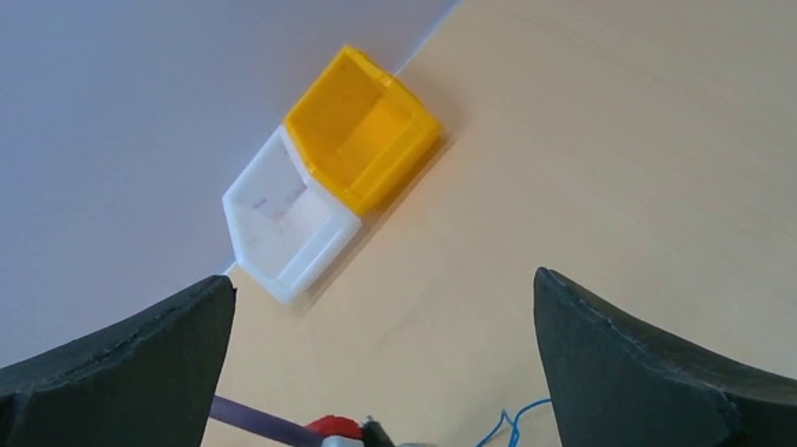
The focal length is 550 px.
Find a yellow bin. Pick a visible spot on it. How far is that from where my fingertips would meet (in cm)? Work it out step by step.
Where the fingertips would meet: pixel (381, 287), depth ~ 14.9 cm
Yellow bin: pixel (359, 129), depth ~ 66.2 cm
Ahead = object depth - fingertip depth = 66.2 - 14.9 = 51.3 cm
Right of the fingertips ~ -4.4 cm
Down from the fingertips ~ -12.5 cm
Total distance = sqrt(ahead**2 + right**2 + down**2) = sqrt(51.3**2 + (-4.4)**2 + (-12.5)**2) = 53.0 cm
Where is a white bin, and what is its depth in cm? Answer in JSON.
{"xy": [289, 226], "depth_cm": 66.8}
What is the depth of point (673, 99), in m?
0.39
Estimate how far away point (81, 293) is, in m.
0.69
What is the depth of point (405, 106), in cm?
51.9
